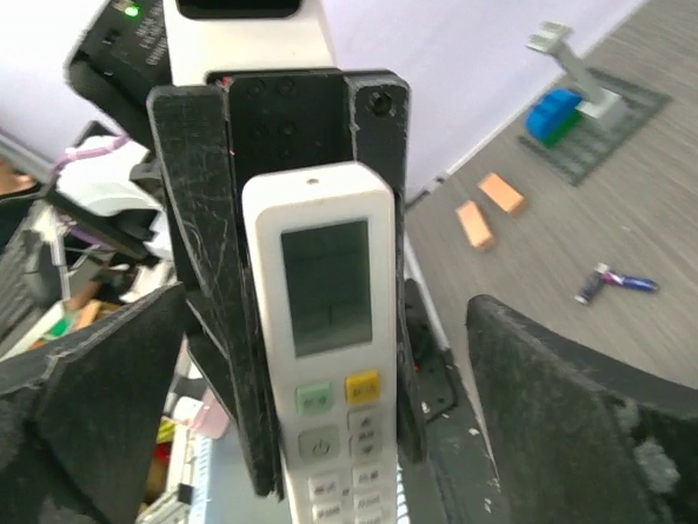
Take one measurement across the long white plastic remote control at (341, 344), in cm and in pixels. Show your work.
Physical size ≈ 3.6 cm
Edge pixels: (266, 347), (395, 342)
Apparent size = √((395 - 266)² + (347 - 342)²) = 129 px
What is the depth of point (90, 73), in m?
0.22
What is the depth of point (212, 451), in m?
0.83
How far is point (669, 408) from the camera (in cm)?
6.4
